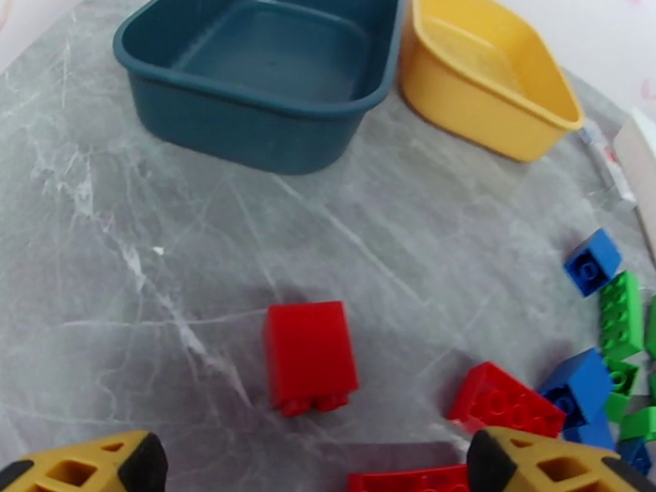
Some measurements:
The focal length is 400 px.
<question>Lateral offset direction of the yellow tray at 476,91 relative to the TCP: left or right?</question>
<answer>Right.</answer>
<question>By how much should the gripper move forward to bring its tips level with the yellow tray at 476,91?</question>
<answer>8 in.</answer>
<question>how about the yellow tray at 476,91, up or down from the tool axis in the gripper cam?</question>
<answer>Up.</answer>
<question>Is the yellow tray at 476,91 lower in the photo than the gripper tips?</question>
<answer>No.</answer>
